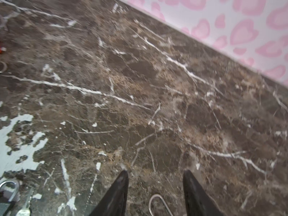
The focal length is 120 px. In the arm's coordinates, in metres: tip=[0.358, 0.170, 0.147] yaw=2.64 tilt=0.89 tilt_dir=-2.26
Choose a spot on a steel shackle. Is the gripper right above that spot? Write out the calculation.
Steel shackle: pixel (157, 204)
Spot straight below the gripper: (137, 170)
Gap right in the image: about 0.036 m
Gap up in the image: about -0.050 m
Image right, in the arm's axes = (cos(yaw), sin(yaw)) = (cos(2.64), sin(2.64)) = (-0.877, 0.481)
Image up, in the arm's axes = (-sin(yaw), cos(yaw)) = (-0.481, -0.877)
Move = gap right * image right + gap up * image up = 0.036 * (-0.877, 0.481) + (-0.050) * (-0.481, -0.877) = (-0.008, 0.061) m
New position = tip + move = (0.358, 0.170) + (-0.008, 0.061) = (0.350, 0.231) m
Distance to move = sqrt((-0.008)^2 + 0.061^2) = 0.062 m
Lined up (within 0.02 m)? 0.062 >= 0.02, so no
